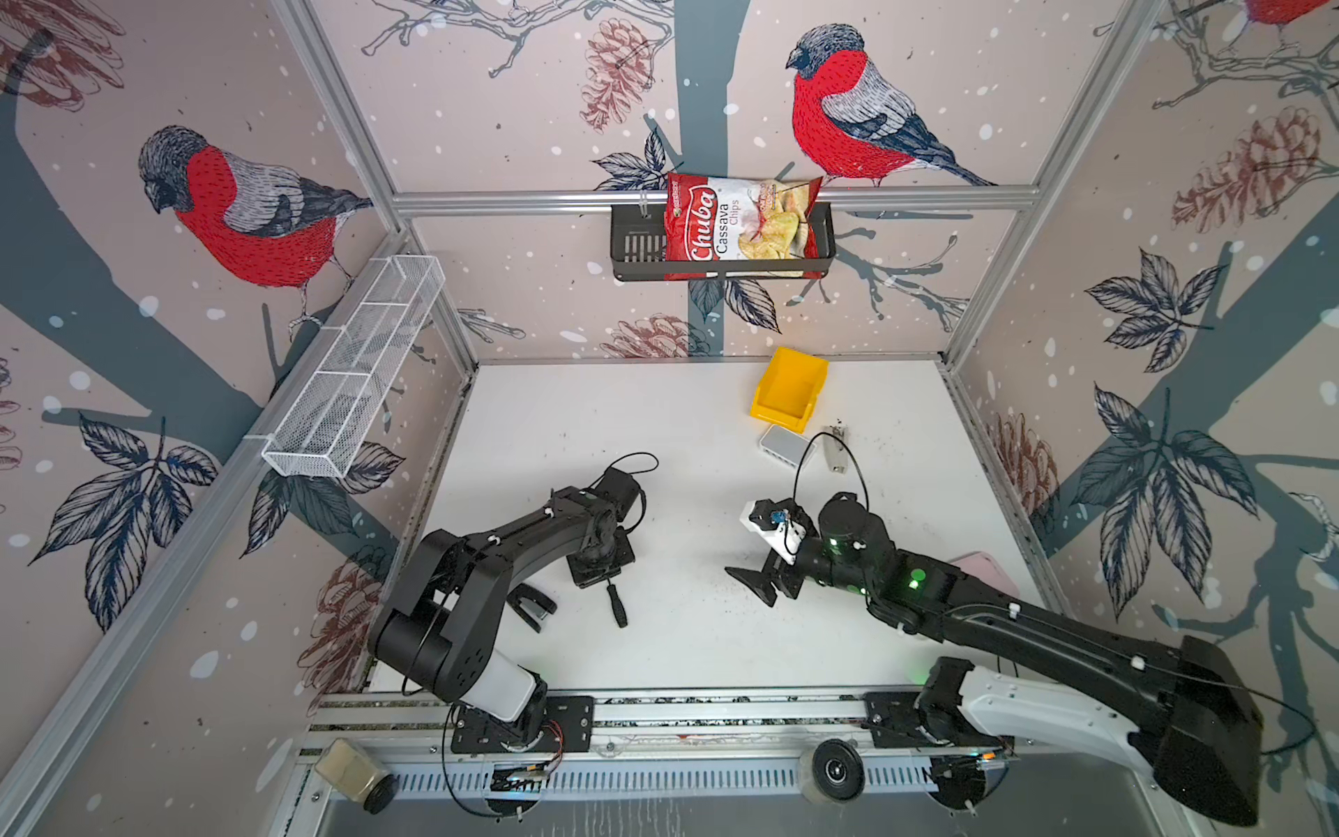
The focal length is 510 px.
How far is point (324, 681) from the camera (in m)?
0.78
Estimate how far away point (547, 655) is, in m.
0.83
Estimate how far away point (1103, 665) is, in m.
0.46
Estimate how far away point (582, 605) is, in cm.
86.0
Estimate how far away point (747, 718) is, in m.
0.76
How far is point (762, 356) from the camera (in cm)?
125.6
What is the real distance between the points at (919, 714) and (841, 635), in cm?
14.5
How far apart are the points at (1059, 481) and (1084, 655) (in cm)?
57.1
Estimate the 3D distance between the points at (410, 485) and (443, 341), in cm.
34.6
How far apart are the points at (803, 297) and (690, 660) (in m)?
0.78
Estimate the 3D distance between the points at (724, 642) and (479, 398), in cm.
76.3
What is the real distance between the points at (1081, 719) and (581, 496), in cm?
59.9
